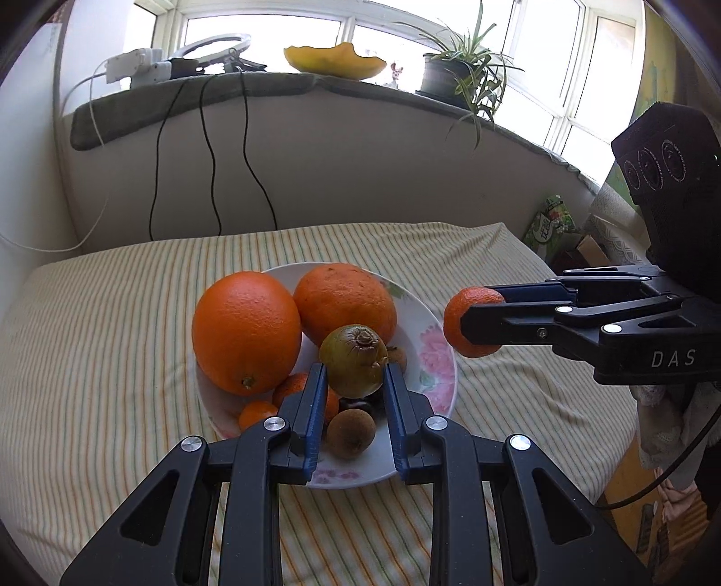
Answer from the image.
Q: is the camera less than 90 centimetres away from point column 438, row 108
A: Yes
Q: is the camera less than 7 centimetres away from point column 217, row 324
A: No
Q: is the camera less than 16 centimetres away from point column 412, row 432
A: Yes
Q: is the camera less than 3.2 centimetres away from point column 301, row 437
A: No
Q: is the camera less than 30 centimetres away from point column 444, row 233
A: No
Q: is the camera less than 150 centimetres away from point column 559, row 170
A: Yes
